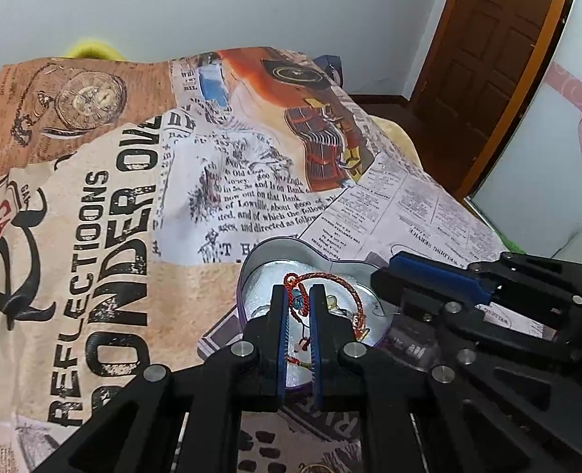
**What's the distance to the heart-shaped tin at (273, 248) from the camera position?**
187 millimeters

**What distance separates the wooden door at (500, 30) from the camera?**
1008 millimeters

**Find the distance between point (476, 11) and the heart-shaped tin at (273, 248).**
2035 millimeters

**Tell me the distance from the viewpoint to the bedspread at (91, 225).**
185 millimeters

**depth of point (152, 234)**
180 millimeters

**From where this photo was taken, how far away is point (230, 59)?**
549 millimeters

